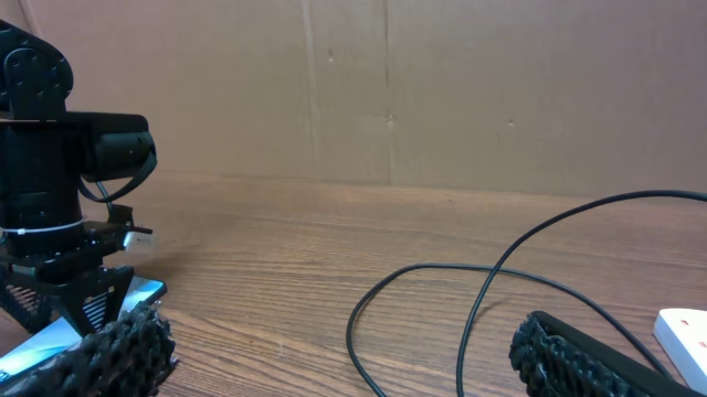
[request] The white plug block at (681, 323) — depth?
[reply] 28.7 cm.
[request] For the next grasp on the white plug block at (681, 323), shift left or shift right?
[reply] Right.
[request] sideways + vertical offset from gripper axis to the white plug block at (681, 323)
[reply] Right 26.6 cm; down 14.1 cm.
